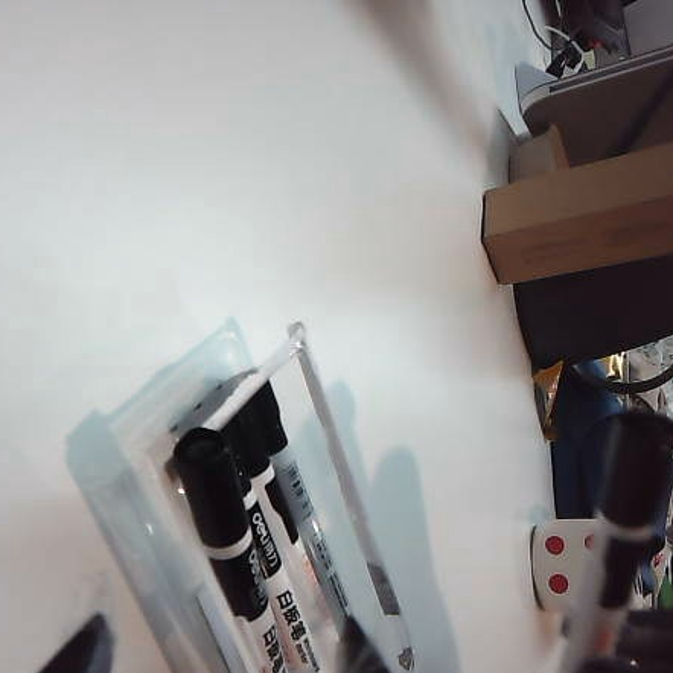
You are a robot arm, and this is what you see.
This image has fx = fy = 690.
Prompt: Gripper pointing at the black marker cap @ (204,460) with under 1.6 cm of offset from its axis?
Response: No

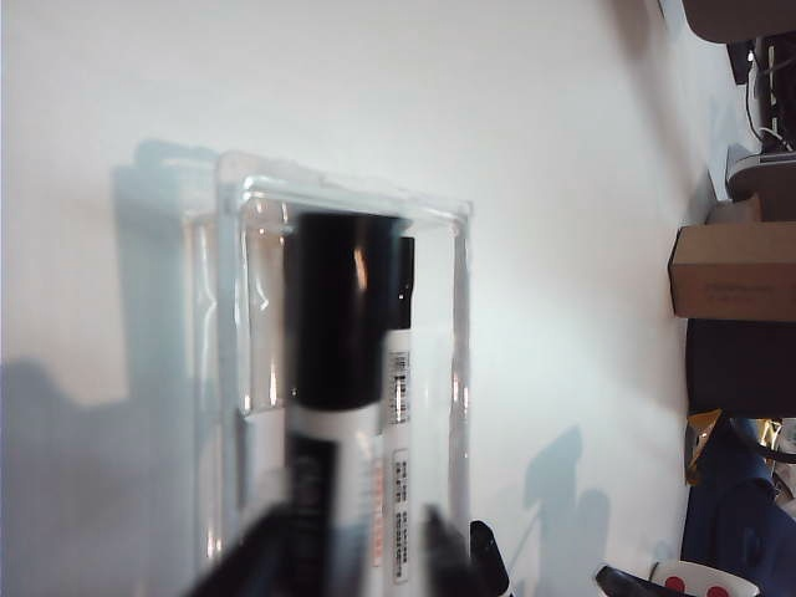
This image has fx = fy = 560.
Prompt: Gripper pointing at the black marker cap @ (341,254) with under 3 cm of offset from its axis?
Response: Yes

